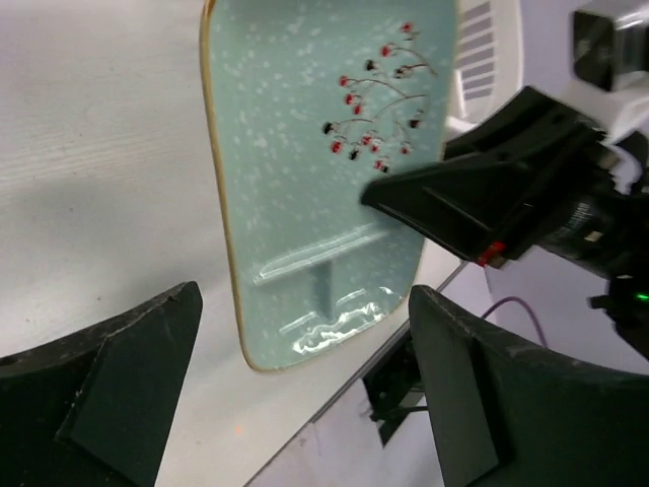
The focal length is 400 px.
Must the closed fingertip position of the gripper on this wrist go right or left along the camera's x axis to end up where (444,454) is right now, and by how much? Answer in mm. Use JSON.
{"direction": "right", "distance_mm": 41}

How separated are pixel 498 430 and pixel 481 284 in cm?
73.2

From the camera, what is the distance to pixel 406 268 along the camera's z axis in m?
0.27

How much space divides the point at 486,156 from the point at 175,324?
0.18 meters

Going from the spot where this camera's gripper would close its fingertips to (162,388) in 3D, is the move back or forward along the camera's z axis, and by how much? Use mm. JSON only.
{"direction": "back", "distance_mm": 33}

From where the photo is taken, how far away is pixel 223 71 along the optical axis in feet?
0.48

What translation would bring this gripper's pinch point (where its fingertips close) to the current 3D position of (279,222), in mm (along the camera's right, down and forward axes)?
(-13, -29, 43)

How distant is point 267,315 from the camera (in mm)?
208

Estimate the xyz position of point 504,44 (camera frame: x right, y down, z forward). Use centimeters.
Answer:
(25.8, -28.0, 54.3)

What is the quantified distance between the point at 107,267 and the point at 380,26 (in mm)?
258

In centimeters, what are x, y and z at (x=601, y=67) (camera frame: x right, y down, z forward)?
(15.2, -9.6, 21.0)

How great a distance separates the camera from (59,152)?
28.9 centimetres

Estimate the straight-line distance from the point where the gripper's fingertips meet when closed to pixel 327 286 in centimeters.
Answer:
8.1

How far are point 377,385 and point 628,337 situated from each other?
0.30 metres

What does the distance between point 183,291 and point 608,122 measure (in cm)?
22.6

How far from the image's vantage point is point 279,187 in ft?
0.61

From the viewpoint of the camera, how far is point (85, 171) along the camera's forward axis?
301 mm

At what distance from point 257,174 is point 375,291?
120 millimetres

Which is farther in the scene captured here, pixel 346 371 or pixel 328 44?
pixel 346 371

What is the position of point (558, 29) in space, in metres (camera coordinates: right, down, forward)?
(0.334, -0.301, 0.544)

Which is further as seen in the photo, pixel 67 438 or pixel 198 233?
pixel 198 233

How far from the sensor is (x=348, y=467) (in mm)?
476

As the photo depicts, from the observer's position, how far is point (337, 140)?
20.0cm

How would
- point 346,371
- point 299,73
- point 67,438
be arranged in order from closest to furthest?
point 67,438
point 299,73
point 346,371

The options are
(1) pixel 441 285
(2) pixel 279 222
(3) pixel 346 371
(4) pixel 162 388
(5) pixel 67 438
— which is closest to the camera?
(5) pixel 67 438

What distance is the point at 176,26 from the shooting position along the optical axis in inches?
14.21
